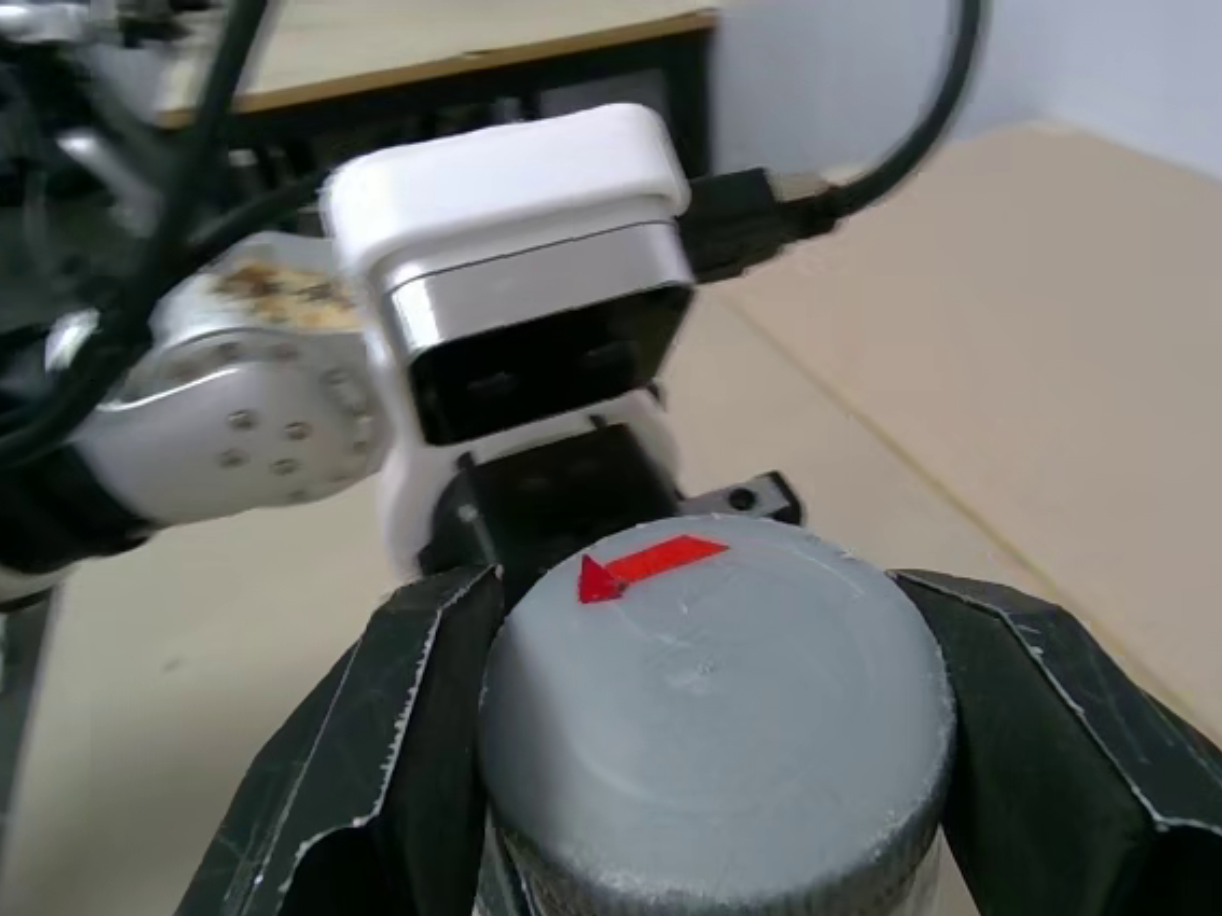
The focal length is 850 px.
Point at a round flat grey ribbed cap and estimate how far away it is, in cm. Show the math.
Location: (718, 725)
Opposite edges: (482, 720), (942, 790)
Apparent span = sqrt((942 - 482)**2 + (790 - 720)**2) = 465 px
True span ~ 4.4 cm
Depth = focal length * true span / apparent span = 850 * 4.4 / 465 = 8.0 cm
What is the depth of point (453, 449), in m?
0.154
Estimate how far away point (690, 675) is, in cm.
8.4
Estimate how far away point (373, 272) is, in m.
0.112
